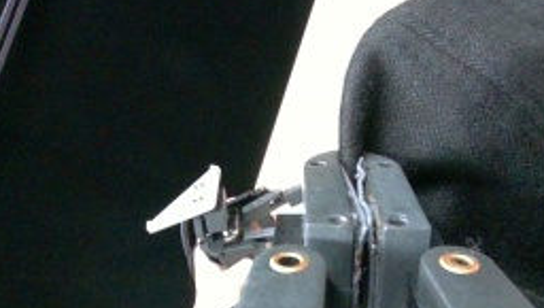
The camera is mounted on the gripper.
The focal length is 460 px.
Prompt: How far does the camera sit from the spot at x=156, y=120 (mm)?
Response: 1344 millimeters.

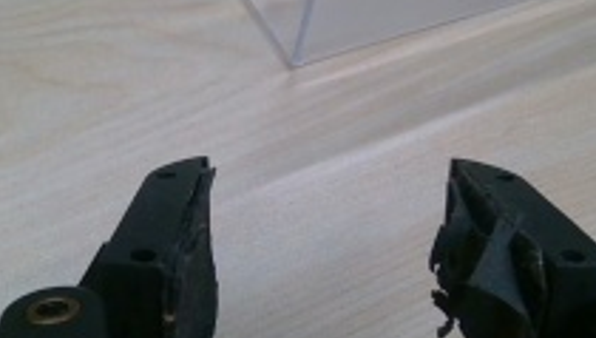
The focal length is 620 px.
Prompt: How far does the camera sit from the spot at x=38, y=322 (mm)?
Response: 67 millimeters.

